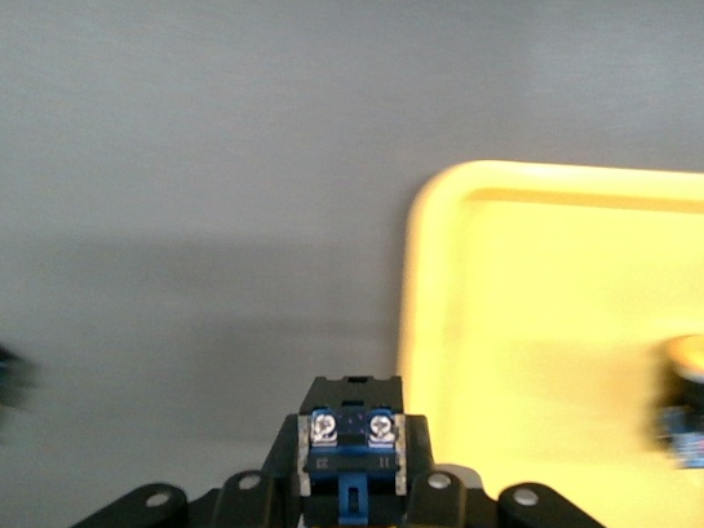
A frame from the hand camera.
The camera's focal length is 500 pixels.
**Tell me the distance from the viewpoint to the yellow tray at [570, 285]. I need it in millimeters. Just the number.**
300

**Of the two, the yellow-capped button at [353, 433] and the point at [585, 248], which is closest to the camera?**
yellow-capped button at [353, 433]

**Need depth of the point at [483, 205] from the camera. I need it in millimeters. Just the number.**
294

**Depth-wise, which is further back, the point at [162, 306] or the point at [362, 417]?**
point at [162, 306]

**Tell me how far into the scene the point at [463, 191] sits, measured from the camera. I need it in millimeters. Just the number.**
265

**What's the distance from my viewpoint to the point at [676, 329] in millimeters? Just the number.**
300

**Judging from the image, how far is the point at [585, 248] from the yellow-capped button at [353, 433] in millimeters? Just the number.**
222

